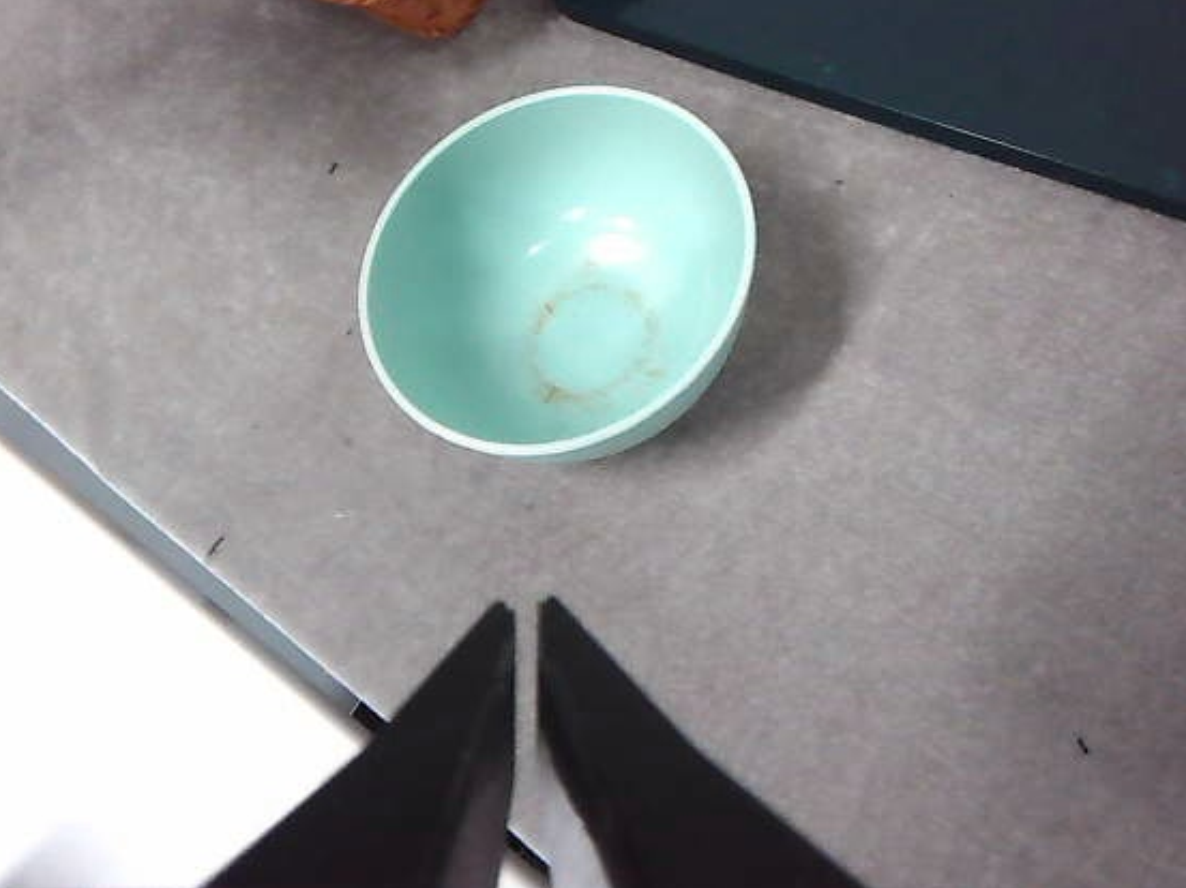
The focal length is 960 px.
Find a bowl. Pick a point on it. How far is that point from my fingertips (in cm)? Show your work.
Where the fingertips would meet: at (528, 632), depth ≈ 12.3 cm
Bowl: at (558, 273), depth ≈ 33.1 cm
Ahead = object depth - fingertip depth = 33.1 - 12.3 = 20.8 cm
Right of the fingertips ≈ 1.2 cm
Down from the fingertips ≈ -7.3 cm
Total distance = sqrt(ahead^2 + right^2 + down^2) = sqrt(20.8^2 + 1.2^2 + (-7.3)^2) = 22.1 cm
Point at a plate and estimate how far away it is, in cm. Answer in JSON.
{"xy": [934, 18], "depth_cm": 32.6}
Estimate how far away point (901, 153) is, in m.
0.316
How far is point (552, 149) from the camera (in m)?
0.302
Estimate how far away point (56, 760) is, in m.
0.335
